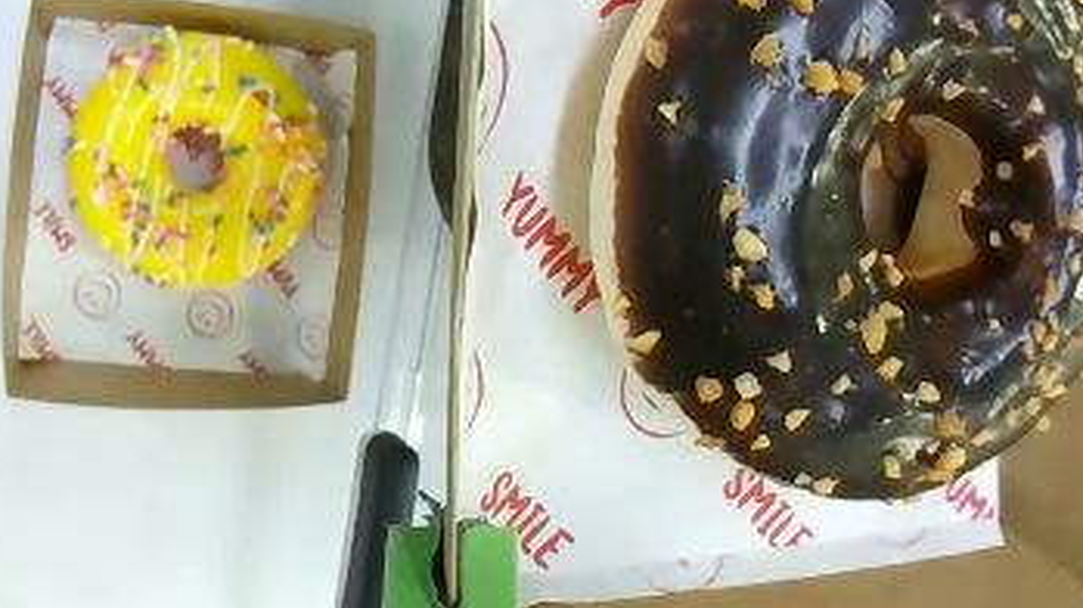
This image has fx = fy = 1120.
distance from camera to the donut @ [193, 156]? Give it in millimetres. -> Approximately 395 millimetres.
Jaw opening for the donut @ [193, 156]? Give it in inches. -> Something like 3.6 inches.
